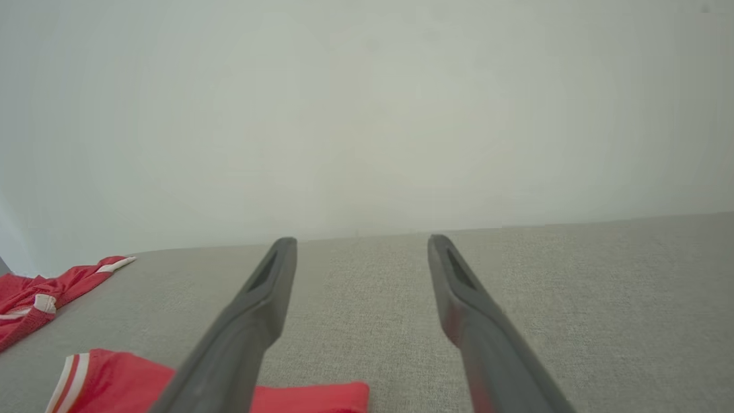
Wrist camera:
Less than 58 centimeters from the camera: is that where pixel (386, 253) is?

yes

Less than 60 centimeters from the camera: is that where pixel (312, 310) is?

yes

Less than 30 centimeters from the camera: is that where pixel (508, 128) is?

no

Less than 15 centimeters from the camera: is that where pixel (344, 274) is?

no

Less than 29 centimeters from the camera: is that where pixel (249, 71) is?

no

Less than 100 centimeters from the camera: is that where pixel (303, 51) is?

yes

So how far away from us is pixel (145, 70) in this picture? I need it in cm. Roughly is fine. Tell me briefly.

I'd say 61 centimeters.

